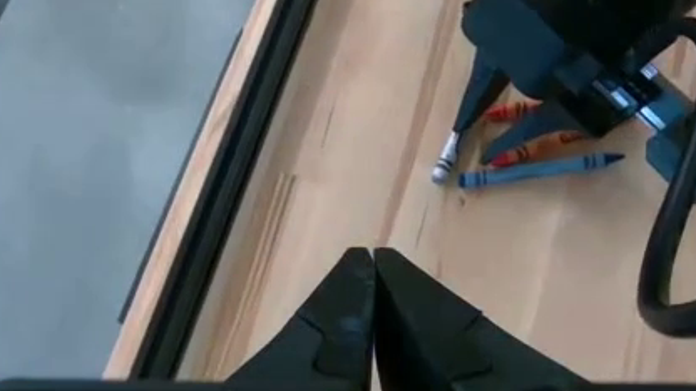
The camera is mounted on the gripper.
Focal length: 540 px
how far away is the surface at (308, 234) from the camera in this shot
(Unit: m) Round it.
0.33
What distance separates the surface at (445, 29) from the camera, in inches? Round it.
14
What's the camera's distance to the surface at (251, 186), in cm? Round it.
34
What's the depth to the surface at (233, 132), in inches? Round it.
13
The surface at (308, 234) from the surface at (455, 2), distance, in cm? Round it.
18
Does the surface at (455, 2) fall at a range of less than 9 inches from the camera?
No.
